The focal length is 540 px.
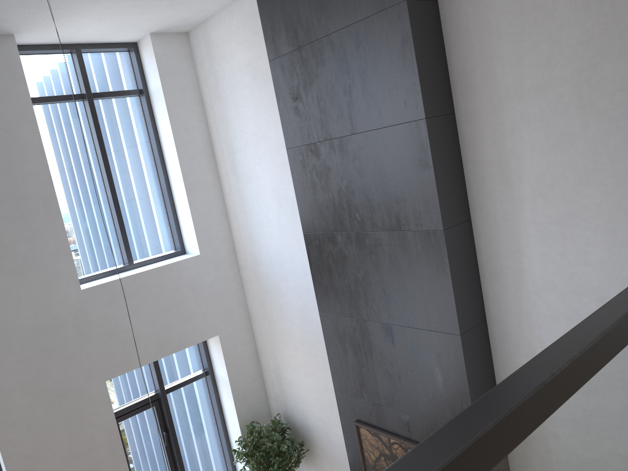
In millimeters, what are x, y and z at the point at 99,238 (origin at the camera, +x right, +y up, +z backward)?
(-2290, -29, -5811)

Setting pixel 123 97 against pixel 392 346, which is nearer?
pixel 392 346

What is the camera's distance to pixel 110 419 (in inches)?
213

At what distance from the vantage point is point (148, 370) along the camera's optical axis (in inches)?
242

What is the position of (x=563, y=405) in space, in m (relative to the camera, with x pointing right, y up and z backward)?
(0.35, -0.24, -0.77)

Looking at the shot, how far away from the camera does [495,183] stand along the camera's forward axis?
357 cm

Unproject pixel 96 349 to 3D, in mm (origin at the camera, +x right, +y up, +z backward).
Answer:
(-2129, -1120, -5326)

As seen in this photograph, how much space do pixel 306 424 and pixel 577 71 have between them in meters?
4.56

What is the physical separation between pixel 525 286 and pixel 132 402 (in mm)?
4443

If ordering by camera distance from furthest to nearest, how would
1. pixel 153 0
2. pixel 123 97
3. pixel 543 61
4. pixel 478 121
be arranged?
pixel 123 97 > pixel 153 0 > pixel 478 121 > pixel 543 61

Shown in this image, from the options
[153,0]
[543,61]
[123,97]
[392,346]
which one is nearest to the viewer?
[543,61]

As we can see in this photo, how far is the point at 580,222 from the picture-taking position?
321 centimetres

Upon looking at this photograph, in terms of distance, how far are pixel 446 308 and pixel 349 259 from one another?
948 millimetres

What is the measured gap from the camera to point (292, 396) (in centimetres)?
615

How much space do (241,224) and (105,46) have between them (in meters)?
2.36

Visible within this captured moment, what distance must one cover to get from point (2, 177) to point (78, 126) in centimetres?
110

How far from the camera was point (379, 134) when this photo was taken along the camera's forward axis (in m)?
3.80

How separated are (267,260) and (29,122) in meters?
2.63

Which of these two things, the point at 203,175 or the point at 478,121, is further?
the point at 203,175

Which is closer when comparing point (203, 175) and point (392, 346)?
point (392, 346)

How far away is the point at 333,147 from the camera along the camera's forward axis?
418 cm

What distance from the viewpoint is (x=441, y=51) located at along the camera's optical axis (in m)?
3.58

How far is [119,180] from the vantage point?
595 centimetres
